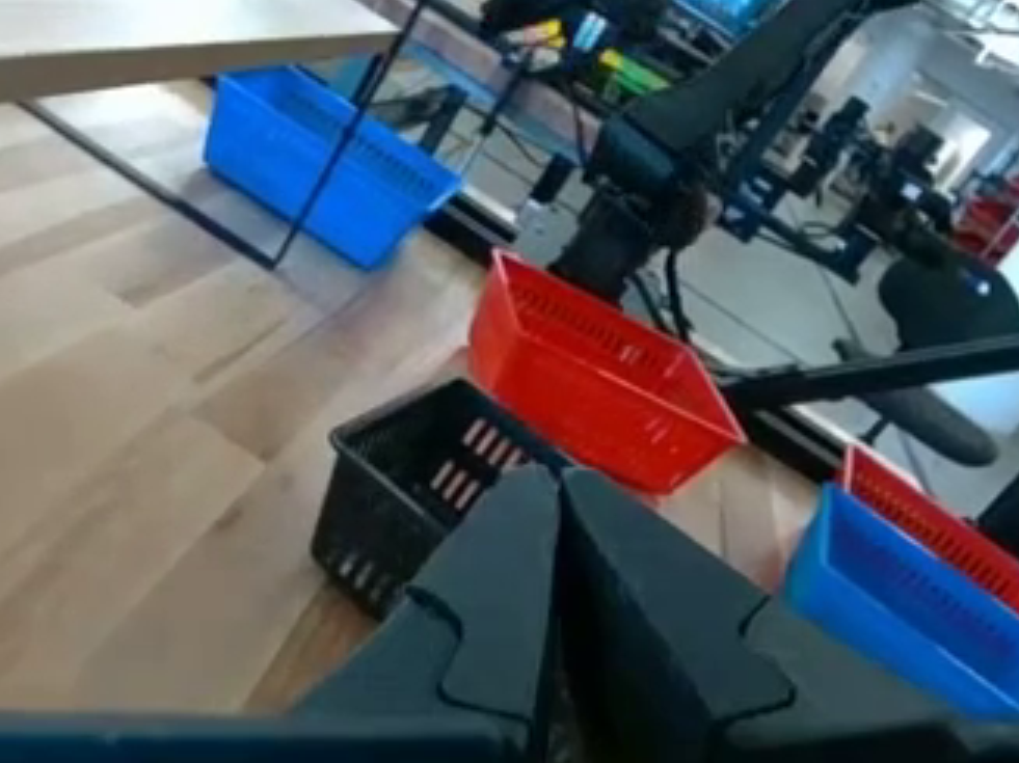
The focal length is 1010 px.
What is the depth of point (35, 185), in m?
0.49
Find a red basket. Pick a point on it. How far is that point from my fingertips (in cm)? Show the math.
Where the fingertips would meet: pixel (574, 519), depth ≈ 11.0 cm
Red basket: pixel (602, 381), depth ≈ 54.6 cm
Forward = object depth − fingertip depth = 54.6 − 11.0 = 43.6 cm
Right of the fingertips ≈ 5.6 cm
Down from the fingertips ≈ 0.2 cm
Distance = √(forward² + right² + down²) = √(43.6² + 5.6² + 0.2²) = 44.0 cm
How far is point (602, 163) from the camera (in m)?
0.72
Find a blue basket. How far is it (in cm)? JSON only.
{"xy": [282, 132], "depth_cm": 60.4}
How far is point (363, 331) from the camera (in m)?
0.56
